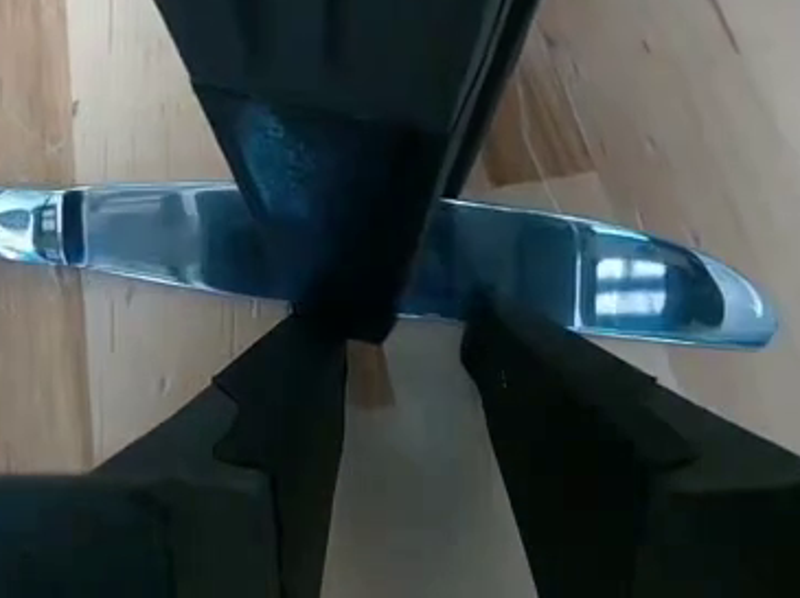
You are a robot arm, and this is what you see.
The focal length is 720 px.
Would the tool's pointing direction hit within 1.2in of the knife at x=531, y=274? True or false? true
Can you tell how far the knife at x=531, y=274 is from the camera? 4.2in
